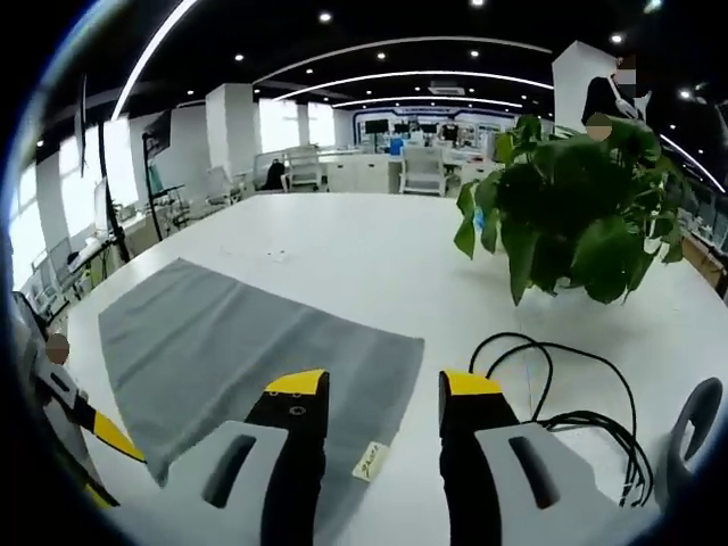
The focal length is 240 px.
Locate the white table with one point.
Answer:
(364,245)

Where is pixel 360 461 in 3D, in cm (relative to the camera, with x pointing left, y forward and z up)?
(1.5, 15.8, -17.0)

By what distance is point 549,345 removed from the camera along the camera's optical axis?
248 mm

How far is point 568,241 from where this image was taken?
182mm

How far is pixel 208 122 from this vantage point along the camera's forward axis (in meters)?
3.127

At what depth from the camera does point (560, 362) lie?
221 millimetres

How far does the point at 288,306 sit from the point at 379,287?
150mm

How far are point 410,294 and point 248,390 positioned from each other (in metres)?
0.270

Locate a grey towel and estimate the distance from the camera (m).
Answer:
(239, 347), 0.276 m

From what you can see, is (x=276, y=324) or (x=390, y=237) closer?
(x=276, y=324)

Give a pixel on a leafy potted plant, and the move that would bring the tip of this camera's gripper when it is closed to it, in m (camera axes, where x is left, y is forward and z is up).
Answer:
(575, 216), offset (-0.185, 0.049, 0.105)

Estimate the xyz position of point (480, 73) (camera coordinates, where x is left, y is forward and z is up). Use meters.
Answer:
(-2.082, 3.357, 3.889)

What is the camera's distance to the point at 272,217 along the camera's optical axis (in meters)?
0.786

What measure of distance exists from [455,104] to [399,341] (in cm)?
699.9

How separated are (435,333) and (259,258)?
41.3 cm

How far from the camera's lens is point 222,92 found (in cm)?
279.4

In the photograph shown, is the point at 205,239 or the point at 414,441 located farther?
the point at 205,239

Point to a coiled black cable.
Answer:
(569,381)

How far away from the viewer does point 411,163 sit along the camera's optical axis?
243.9 centimetres

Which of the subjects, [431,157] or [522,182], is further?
[431,157]

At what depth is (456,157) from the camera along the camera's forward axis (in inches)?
95.88
